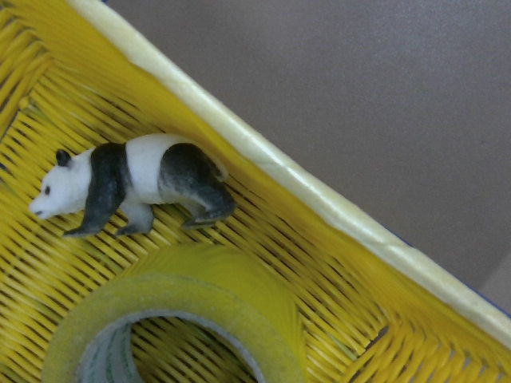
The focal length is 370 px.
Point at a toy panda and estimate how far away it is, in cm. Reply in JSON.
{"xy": [139, 173], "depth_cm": 15.8}
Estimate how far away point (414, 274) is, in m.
0.121
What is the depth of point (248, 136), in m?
0.119
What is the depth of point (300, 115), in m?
0.188
